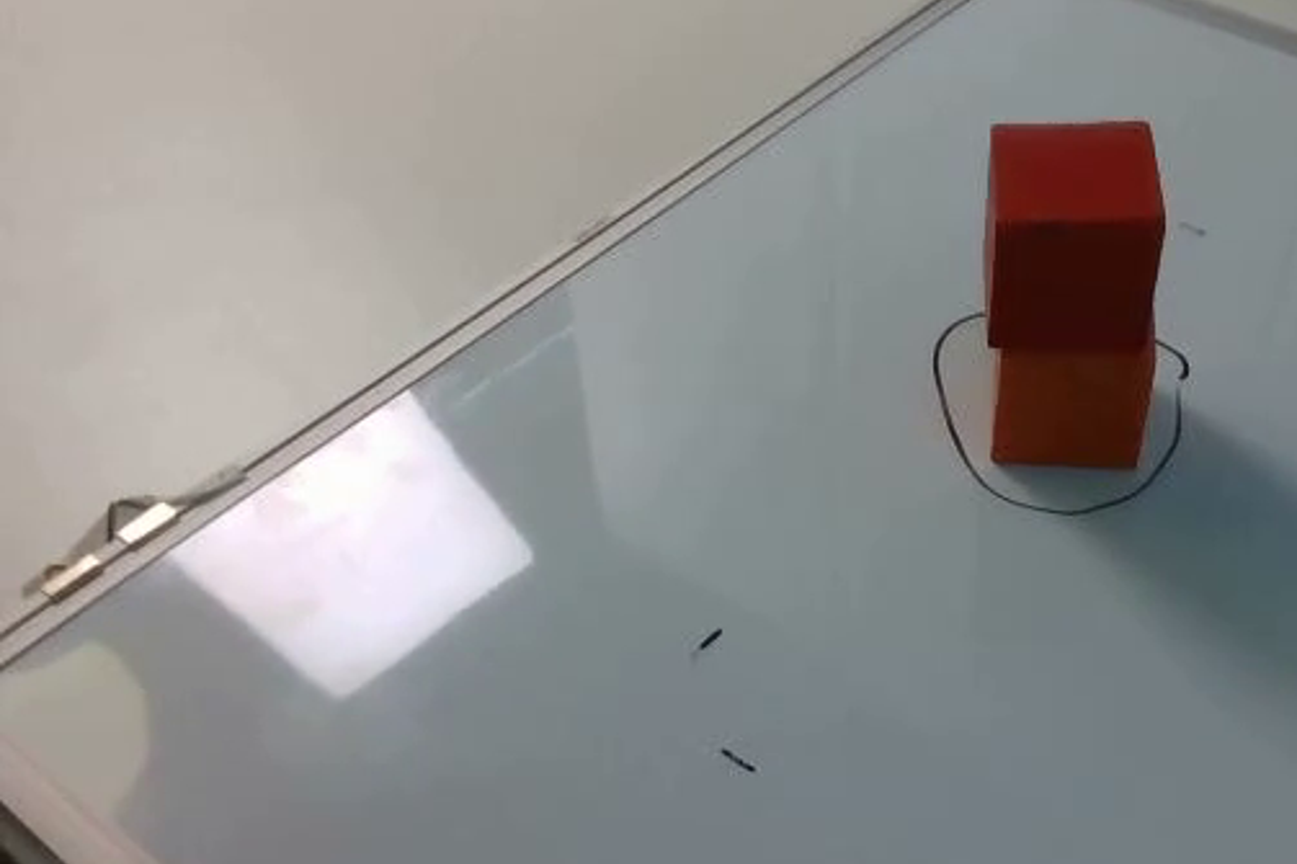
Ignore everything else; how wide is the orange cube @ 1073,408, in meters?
0.047m

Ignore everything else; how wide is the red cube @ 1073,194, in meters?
0.051m

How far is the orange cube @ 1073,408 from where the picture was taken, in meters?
0.506m

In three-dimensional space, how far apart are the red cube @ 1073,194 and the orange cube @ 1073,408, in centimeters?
7.2cm

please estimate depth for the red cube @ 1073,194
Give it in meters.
0.464m

